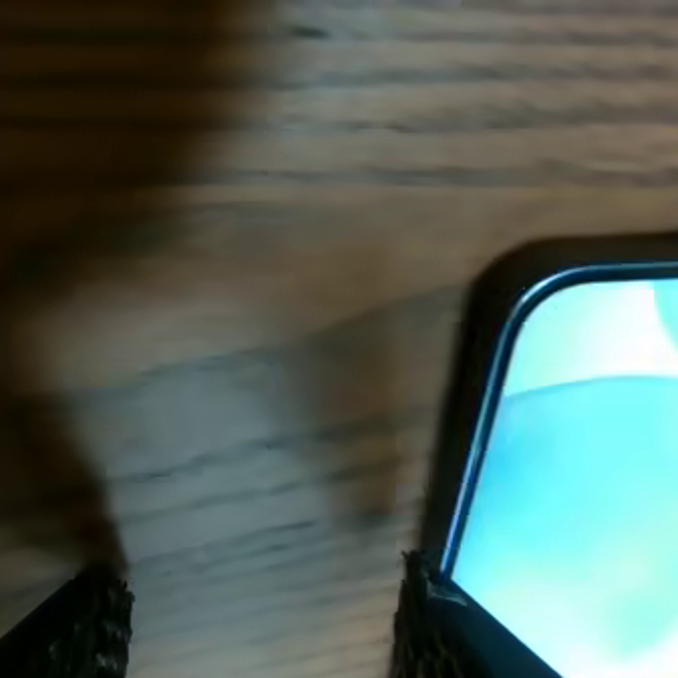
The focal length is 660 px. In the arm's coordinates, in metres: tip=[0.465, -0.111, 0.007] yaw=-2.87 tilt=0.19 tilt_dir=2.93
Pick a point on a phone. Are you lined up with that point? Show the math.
Phone: at (676, 431)
Going straight down, the gripper lands at: (253, 547)
Offset right in the image ≈ 0.063 m
Offset up in the image ≈ 0.020 m
Image right, in the arm's axes = (cos(yaw), sin(yaw)) = (cos(-2.87), sin(-2.87)) = (-0.963, -0.268)
Image up, in the arm's axes = (-sin(yaw), cos(yaw)) = (0.268, -0.963)
Move = offset right × image right + offset up × image up = 0.063 × (-0.963, -0.268) + 0.020 × (0.268, -0.963) = (-0.055, -0.036) m
New position = tip + move = (0.465, -0.111) + (-0.055, -0.036) = (0.410, -0.147) m
Distance to move = √((-0.055)² + (-0.036)²) = 0.066 m
Lined up (within 0.02 m)? 0.066 ≥ 0.02, so no
